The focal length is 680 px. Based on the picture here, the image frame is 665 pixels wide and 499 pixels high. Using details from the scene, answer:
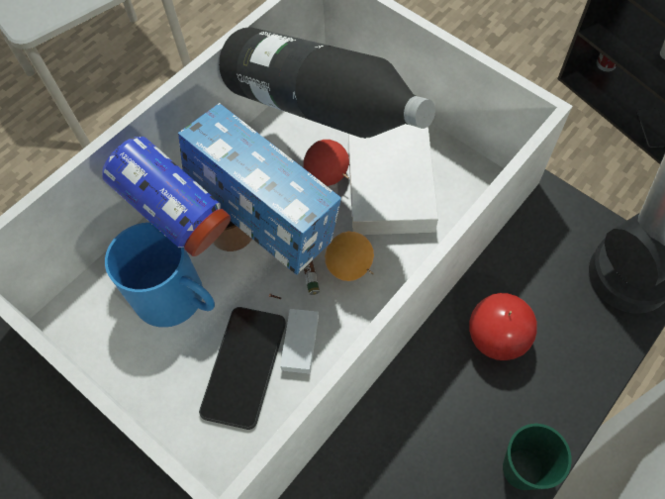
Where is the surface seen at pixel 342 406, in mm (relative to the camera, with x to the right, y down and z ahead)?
(12, 175, 763)

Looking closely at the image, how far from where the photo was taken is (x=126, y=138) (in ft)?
2.70

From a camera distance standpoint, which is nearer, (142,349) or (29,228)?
(29,228)

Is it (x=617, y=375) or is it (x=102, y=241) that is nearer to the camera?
(x=617, y=375)

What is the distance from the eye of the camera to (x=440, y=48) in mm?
877

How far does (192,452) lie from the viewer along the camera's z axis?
0.80 meters

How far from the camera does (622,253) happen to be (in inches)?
31.44

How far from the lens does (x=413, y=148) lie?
94.3 centimetres

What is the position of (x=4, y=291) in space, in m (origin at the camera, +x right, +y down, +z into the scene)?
(-0.381, 0.049, 0.817)

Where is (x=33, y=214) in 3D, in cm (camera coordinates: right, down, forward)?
(-33.2, -3.9, 77.8)

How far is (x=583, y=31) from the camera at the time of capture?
2.01 m

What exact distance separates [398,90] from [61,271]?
484 mm

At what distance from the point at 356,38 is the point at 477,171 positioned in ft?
0.85

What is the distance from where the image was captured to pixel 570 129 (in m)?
2.11

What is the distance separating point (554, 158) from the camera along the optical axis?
6.752ft

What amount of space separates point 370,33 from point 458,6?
1554 mm

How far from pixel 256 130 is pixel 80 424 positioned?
46.4 centimetres

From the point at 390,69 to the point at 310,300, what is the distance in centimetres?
31.7

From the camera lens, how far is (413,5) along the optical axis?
2.37 meters

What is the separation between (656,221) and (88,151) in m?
0.64
